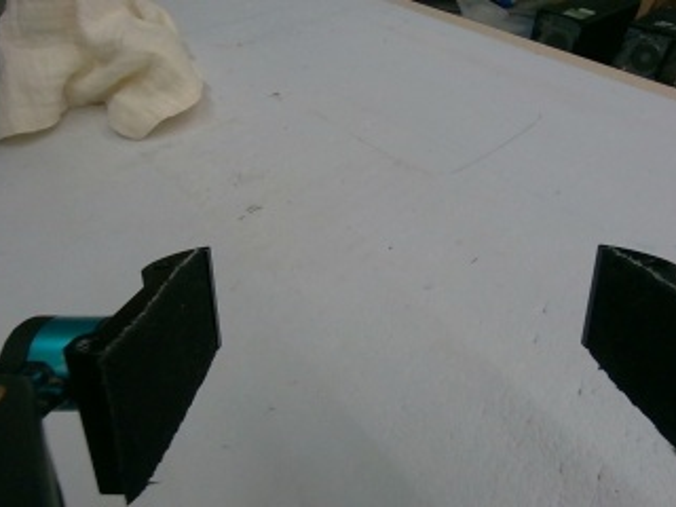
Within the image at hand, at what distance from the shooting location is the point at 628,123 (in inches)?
13.43

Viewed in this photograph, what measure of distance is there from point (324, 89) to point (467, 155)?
0.139m

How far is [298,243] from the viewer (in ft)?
0.810

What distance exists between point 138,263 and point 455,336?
0.528ft

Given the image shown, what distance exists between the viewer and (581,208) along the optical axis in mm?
268

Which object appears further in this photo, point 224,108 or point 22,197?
point 224,108

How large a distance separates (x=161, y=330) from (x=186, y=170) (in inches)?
9.28

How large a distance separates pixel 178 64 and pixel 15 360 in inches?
12.43

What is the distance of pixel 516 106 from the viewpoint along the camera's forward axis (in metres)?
0.360

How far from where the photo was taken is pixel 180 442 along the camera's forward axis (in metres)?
0.171

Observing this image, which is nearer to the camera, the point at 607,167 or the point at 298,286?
the point at 298,286

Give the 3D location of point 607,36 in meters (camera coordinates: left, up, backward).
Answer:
(-0.855, 0.687, -1.418)

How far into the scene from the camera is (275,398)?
0.184 meters

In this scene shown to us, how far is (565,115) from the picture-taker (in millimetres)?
351

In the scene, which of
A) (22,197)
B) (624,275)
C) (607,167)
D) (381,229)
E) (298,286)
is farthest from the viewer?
(607,167)

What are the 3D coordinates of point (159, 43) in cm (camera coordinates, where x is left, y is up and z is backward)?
(12.7, 15.0, -33.0)

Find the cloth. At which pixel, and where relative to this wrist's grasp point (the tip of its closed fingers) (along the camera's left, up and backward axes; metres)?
(85, 58), offset (0.190, 0.144, -0.215)

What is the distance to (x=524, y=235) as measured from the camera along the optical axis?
25.1 centimetres
